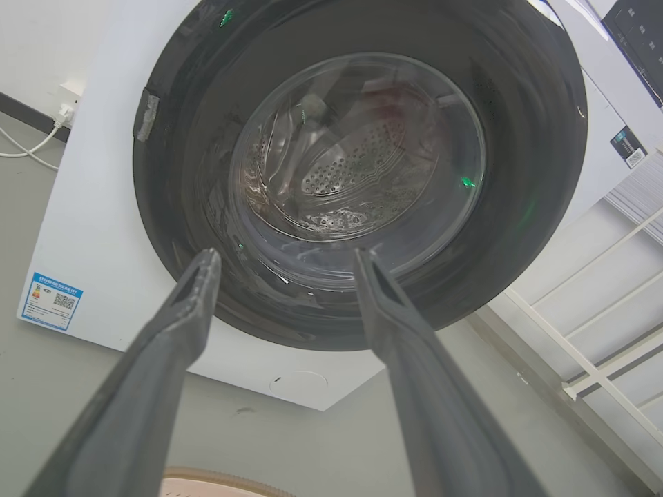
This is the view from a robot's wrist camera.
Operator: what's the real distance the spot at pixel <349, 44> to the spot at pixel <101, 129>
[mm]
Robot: about 278 mm
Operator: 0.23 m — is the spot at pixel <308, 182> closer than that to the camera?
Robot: no
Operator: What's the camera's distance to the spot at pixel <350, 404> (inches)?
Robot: about 34.4 in
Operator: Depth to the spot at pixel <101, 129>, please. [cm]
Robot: about 33.8 cm
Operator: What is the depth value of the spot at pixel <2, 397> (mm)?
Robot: about 432 mm
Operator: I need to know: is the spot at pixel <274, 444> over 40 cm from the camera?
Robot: yes
